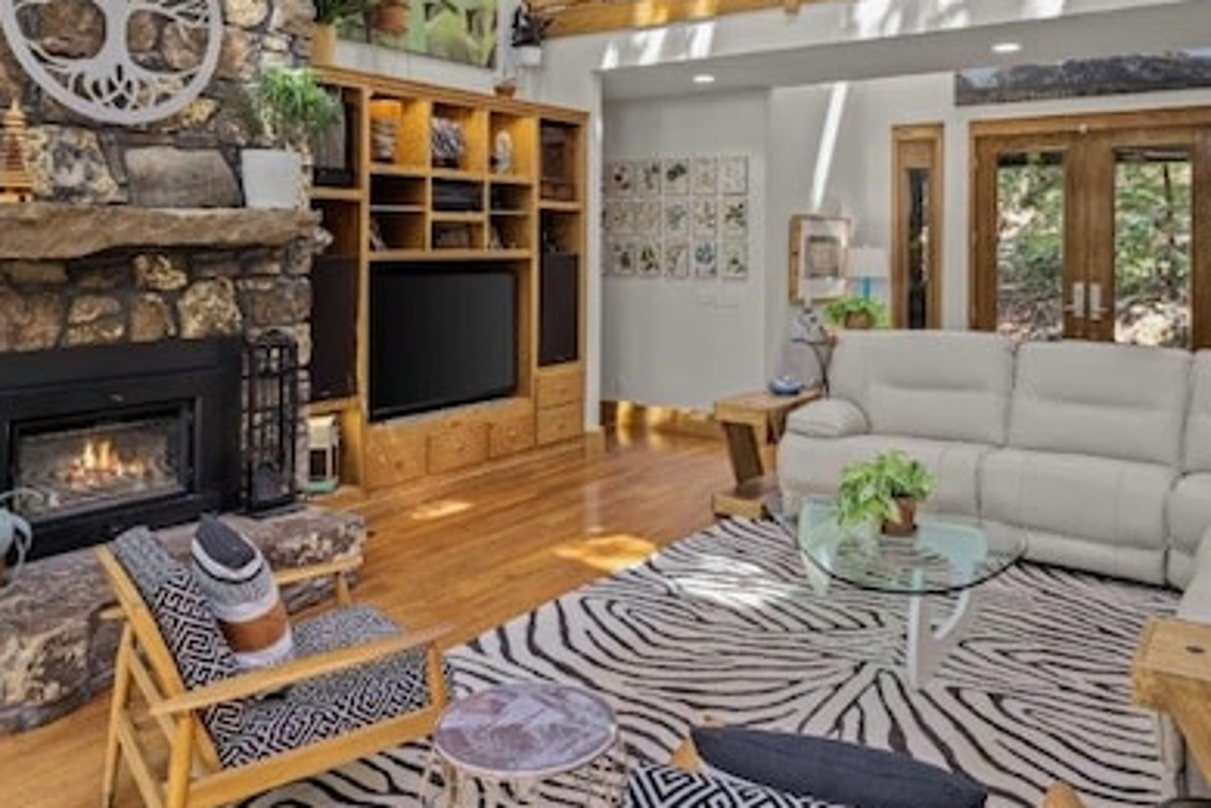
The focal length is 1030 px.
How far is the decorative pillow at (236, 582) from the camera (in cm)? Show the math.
Edge pixels: (206, 515), (276, 663)
True size ~ 38.2 cm
Size in the image = sqrt((276 - 206)**2 + (663 - 515)**2) = 164 px
Depth = focal length * true size / size in the image = 1030 * 38.2 / 164 = 239.9 cm
